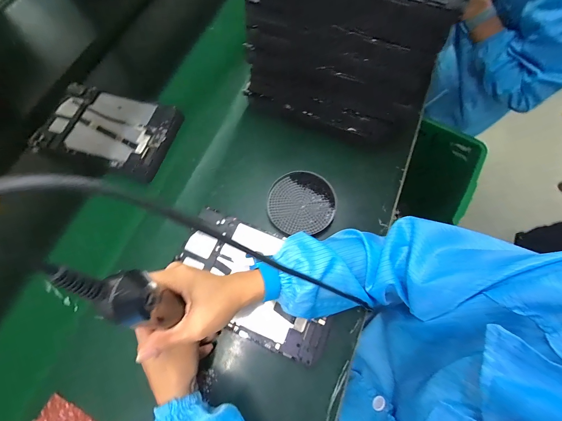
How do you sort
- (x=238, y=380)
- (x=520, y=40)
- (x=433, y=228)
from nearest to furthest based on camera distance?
(x=433, y=228)
(x=238, y=380)
(x=520, y=40)

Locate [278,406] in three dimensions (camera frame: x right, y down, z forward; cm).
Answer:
(-0.4, 26.3, 36.0)

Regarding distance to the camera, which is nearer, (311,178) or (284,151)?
(311,178)

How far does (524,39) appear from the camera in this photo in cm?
47.6

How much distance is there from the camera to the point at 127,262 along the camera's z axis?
43.0 cm

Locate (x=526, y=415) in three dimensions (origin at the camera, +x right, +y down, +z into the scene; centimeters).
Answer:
(15.9, 13.3, 17.3)

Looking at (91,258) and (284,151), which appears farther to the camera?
(284,151)

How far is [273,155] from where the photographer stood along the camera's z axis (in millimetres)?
539

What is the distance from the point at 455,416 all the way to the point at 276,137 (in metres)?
0.459

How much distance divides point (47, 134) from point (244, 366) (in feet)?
1.731

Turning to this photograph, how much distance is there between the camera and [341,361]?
37.3cm

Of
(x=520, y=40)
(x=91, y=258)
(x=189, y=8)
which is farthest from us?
(x=189, y=8)

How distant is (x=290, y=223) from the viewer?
0.436 meters

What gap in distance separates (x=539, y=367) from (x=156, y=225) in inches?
18.90

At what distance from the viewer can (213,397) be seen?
0.363 m

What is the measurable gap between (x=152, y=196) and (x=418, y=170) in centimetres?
62.7

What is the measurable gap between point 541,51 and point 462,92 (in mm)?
210

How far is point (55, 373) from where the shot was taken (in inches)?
16.75

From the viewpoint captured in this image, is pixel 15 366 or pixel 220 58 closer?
pixel 15 366

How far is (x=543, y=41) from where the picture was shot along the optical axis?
442mm

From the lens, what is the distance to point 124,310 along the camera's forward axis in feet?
0.541

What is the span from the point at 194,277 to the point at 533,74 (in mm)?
641

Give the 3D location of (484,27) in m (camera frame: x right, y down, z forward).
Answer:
(0.422, -0.380, 0.554)
